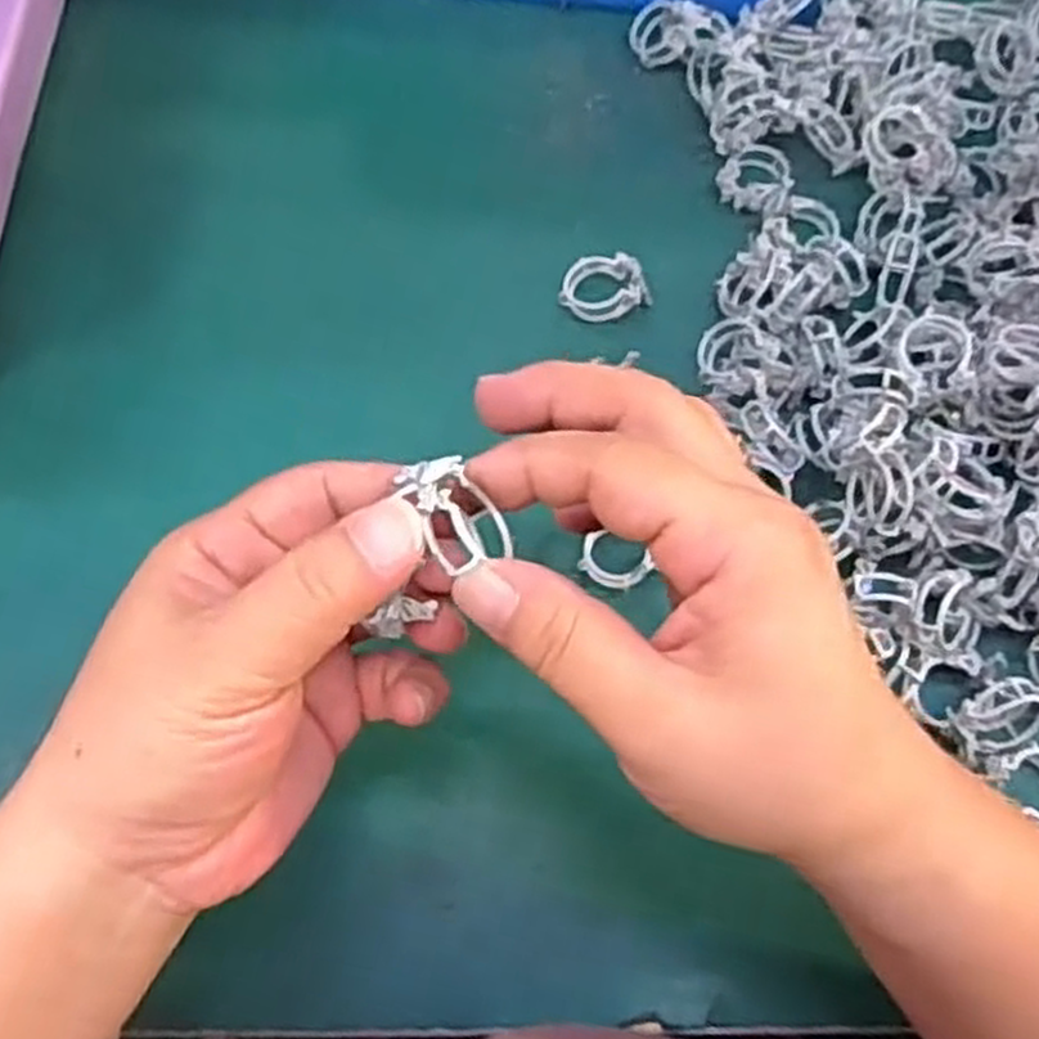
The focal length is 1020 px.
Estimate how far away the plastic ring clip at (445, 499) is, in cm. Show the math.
Endpoints: (418, 462), (478, 566)
Actual size ≈ 2.8 cm
Size in the image = √((478 - 418)² + (566 - 462)²) = 120 px
Depth = focal length × actual size / size in the image = 1020 × 2.8 / 120 = 23.8 cm
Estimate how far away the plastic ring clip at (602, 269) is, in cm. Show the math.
Endpoints: (557, 294), (651, 295)
Actual size ≈ 3.6 cm
Size in the image = √((651 - 557)² + (295 - 294)²) = 94 px
Depth = focal length × actual size / size in the image = 1020 × 3.6 / 94 = 39.1 cm
